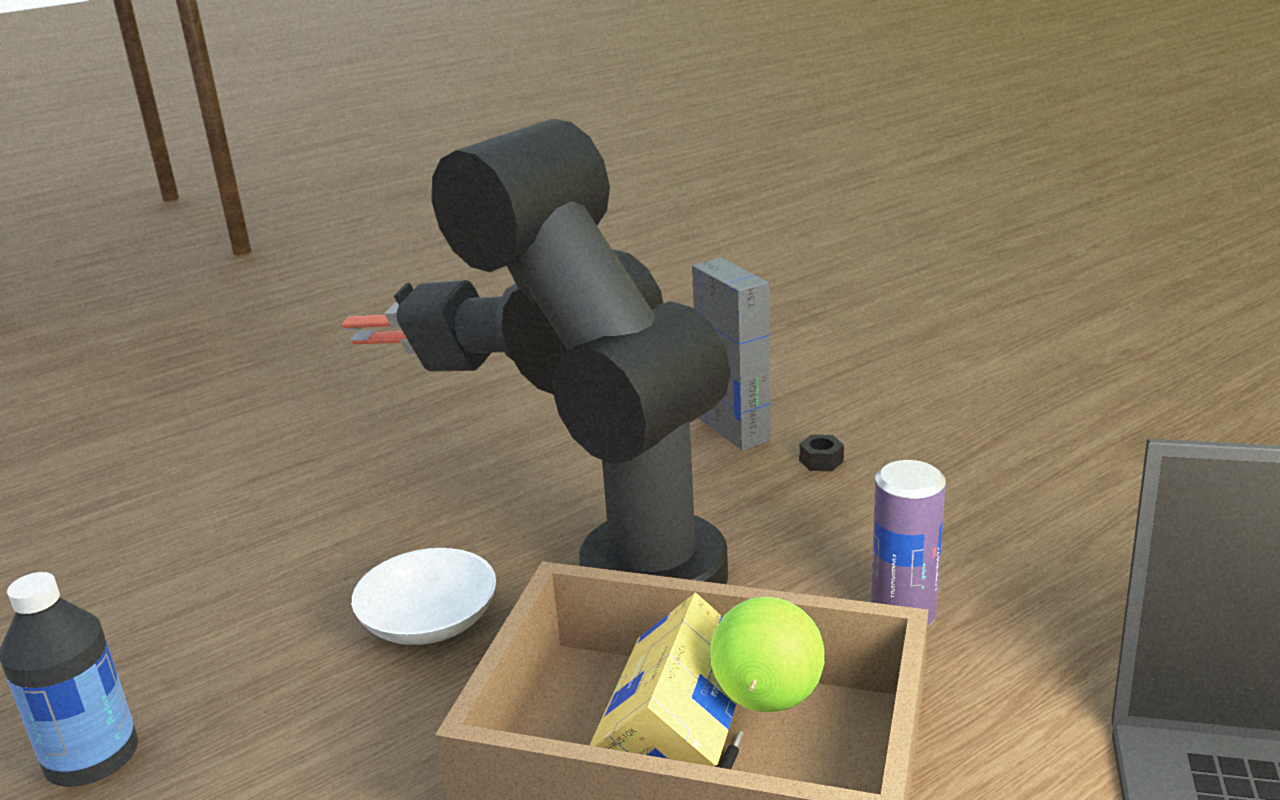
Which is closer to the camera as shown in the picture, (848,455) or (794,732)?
(794,732)

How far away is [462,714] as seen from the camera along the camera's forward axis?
804 mm

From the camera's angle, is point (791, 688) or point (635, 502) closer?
point (791, 688)

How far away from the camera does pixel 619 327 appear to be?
93.0 cm

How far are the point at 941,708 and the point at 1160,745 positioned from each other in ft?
0.49

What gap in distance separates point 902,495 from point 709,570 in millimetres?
182

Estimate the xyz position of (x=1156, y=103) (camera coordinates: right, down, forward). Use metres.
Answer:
(1.010, -0.580, 2.353)

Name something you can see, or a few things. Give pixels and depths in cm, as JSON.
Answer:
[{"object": "box", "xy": [670, 692], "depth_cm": 79.4}, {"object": "nut", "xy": [821, 452], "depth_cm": 119.1}]

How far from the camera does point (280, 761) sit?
881 mm

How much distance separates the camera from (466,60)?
3126 mm

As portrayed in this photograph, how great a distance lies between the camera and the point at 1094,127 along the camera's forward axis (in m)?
2.23

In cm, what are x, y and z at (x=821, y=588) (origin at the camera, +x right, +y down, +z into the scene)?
(15.5, 16.1, 102.7)

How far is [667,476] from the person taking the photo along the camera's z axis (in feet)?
3.17

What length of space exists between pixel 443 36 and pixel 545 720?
2901 millimetres

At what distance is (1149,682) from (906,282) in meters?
0.86

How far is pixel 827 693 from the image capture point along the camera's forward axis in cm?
90.6

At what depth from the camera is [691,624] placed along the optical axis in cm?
85.2

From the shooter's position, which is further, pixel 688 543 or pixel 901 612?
pixel 688 543
